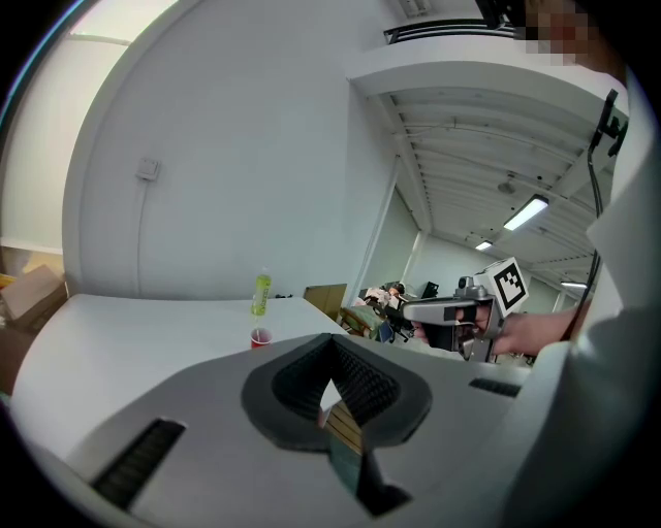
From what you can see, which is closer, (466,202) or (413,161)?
(413,161)

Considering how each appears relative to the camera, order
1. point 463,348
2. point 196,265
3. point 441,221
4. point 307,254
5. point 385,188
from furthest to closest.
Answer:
point 441,221 > point 385,188 > point 307,254 > point 196,265 > point 463,348

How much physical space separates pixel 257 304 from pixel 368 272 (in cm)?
208.2

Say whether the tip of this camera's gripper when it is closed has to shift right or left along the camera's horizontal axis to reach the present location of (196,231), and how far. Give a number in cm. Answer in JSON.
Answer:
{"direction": "left", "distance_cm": 57.0}

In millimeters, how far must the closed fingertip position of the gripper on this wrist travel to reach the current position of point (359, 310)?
1495

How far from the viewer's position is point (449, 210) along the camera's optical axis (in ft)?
9.66

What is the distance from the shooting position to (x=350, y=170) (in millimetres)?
1127

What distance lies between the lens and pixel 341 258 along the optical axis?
1.44 m

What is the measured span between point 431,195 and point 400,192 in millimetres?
857

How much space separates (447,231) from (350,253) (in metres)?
4.71

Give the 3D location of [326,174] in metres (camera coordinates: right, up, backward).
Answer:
(-0.032, 0.593, -0.968)

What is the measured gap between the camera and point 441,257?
4.55 metres

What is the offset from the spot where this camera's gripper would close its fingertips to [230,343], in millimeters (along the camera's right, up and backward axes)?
(-333, -210, -309)

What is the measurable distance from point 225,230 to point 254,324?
435mm

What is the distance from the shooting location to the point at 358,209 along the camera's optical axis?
1.40m

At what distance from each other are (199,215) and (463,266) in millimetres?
6009

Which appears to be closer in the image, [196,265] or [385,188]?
[196,265]

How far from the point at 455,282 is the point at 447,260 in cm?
75.8

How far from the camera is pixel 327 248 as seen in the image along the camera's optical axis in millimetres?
1241

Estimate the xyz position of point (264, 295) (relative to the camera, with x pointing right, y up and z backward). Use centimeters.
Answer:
(-27.2, -13.4, -60.0)

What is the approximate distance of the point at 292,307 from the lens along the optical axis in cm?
78.2

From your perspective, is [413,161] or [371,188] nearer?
[371,188]

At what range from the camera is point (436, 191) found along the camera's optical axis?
8.016 ft

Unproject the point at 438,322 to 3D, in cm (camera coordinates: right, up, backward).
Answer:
(15.1, -8.5, -18.8)

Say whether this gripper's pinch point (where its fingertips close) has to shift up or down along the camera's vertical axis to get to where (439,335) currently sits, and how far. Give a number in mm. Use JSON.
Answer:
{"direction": "down", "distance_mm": 69}

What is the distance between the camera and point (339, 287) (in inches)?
60.64

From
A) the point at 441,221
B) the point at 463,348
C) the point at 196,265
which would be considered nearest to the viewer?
the point at 463,348
